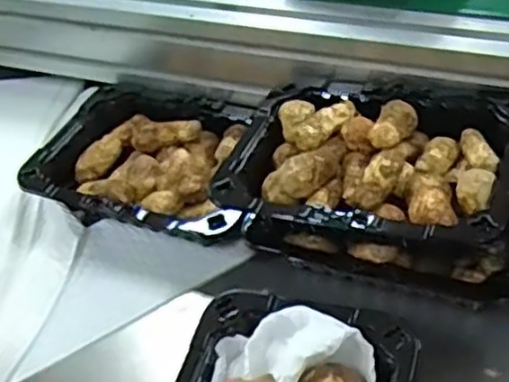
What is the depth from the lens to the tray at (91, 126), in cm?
54.0
